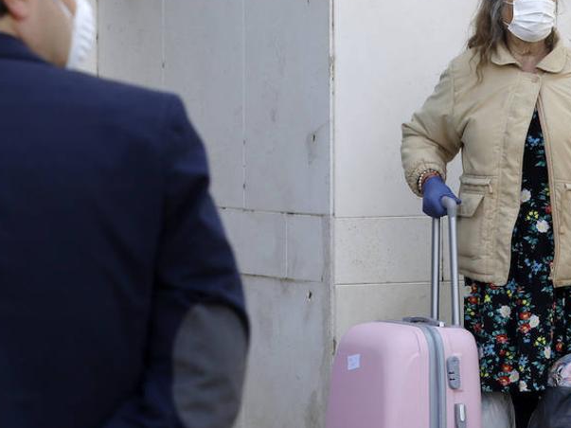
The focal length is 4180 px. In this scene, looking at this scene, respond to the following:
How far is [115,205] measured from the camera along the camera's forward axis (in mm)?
4939

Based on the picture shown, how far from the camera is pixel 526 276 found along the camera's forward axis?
1330 centimetres

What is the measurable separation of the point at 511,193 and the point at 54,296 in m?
8.33

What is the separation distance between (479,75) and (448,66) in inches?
19.0

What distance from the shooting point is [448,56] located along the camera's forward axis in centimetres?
1450

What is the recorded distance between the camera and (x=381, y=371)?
12.7m

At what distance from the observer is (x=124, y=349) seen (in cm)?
499

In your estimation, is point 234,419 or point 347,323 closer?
point 234,419

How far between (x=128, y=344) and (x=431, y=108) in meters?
8.72

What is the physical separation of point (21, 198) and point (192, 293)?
25 cm

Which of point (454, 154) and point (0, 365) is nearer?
point (0, 365)

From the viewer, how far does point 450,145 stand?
45.0 ft

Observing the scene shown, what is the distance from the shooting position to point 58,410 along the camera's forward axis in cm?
495

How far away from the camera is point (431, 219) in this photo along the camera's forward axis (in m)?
13.8

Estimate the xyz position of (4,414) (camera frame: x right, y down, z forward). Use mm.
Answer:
(-329, 235, 4898)

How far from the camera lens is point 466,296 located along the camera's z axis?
13768 mm

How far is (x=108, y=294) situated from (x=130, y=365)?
105 mm

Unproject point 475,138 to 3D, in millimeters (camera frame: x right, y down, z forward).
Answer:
(605, -239, 13318)

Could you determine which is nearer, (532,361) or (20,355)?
(20,355)

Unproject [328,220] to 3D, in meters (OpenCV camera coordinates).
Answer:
(0.15, 0.02, 14.26)

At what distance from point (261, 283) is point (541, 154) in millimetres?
2110
